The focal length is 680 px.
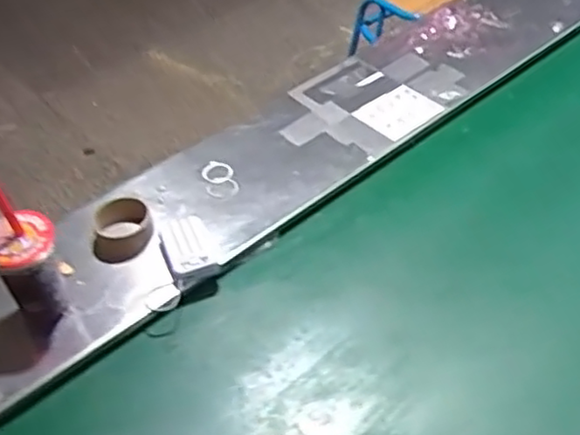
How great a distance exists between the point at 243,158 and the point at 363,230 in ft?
0.77

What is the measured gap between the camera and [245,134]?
114.4 cm

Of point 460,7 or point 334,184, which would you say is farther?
point 460,7

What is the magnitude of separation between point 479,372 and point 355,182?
0.36 m

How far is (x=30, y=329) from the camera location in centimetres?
87.4

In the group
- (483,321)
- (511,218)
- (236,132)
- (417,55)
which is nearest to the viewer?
(483,321)

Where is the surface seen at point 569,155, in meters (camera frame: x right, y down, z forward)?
(0.462, -0.102, 1.137)

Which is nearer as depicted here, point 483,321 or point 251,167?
point 483,321

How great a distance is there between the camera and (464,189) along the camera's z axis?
41.99 inches

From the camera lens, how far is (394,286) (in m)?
0.95

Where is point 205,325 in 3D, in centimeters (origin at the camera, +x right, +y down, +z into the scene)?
(-11.3, 14.4, 90.7)

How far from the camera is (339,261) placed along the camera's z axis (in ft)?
3.23

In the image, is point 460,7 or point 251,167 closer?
point 251,167

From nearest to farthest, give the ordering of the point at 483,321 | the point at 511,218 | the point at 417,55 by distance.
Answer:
the point at 483,321, the point at 511,218, the point at 417,55

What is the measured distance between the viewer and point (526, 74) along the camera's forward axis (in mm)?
1291

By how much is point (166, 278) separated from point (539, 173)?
60.6 centimetres

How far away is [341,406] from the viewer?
824mm

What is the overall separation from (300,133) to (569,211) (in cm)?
43.5

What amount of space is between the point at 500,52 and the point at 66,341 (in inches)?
37.66

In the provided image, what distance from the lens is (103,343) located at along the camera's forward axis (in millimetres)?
866

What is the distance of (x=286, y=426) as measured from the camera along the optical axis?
807 mm

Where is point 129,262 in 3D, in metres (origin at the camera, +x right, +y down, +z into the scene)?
(-0.225, 0.063, 0.950)

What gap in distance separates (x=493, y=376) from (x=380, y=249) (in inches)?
9.29
